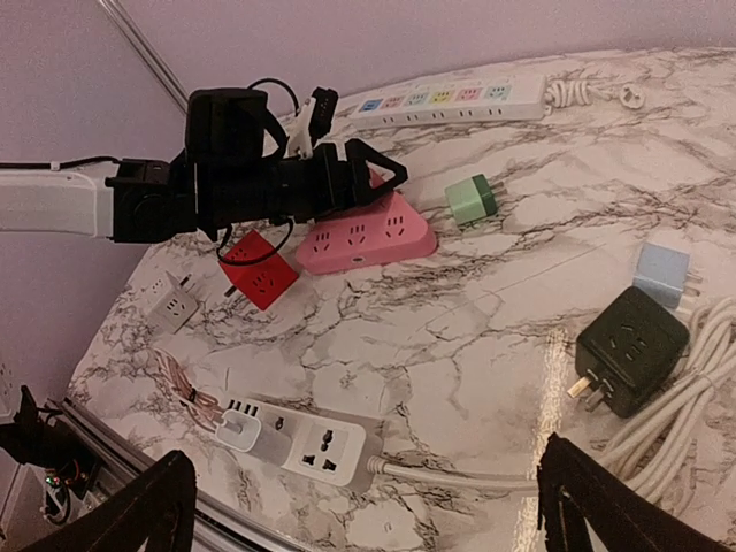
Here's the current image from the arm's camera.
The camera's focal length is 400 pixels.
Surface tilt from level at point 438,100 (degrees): 3°
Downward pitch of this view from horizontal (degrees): 44°
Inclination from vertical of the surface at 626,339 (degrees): 88°
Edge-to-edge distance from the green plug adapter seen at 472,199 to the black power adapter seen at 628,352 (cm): 17.7 cm
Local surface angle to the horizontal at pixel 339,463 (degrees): 2°
